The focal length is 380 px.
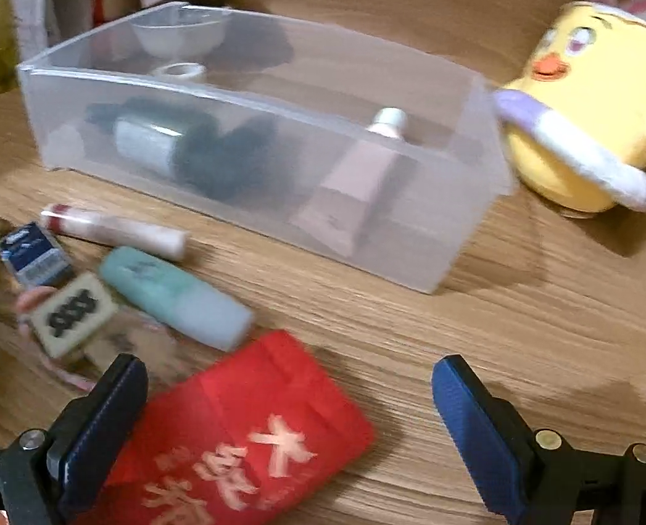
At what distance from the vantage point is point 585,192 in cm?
21.8

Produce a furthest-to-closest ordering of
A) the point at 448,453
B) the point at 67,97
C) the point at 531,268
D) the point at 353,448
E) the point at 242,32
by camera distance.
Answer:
the point at 242,32 > the point at 531,268 > the point at 67,97 > the point at 448,453 > the point at 353,448

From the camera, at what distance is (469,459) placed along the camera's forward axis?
3.39 inches

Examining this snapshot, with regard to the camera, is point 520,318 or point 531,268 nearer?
point 520,318

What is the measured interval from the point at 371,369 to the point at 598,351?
0.490 ft

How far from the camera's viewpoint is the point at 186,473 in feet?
0.305

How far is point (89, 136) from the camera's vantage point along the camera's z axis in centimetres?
17.3

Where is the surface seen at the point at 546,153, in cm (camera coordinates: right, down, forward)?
(15.3, -7.2, 21.8)

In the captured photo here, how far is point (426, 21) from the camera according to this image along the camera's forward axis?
310 mm

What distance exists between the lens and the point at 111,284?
14.8cm

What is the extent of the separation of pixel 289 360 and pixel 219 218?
9.7 cm

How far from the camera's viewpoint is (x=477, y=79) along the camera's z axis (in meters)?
0.230

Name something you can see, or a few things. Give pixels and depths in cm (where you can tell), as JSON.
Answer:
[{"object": "tape roll", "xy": [181, 70]}, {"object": "red packet", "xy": [227, 460], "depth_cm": 9.9}, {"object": "clear plastic bin", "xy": [233, 102]}, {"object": "yellow chick plush", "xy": [597, 127], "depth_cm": 19.0}, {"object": "mahjong tile", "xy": [73, 321], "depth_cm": 12.1}, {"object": "pink tube", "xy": [356, 182], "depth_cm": 15.1}]

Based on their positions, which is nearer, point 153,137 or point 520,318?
point 153,137

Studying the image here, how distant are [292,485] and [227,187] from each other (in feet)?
0.433

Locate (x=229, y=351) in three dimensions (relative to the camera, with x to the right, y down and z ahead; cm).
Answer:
(-3.7, 3.6, 14.7)

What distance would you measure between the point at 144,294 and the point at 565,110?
0.883ft

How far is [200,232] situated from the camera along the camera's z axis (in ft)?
0.617
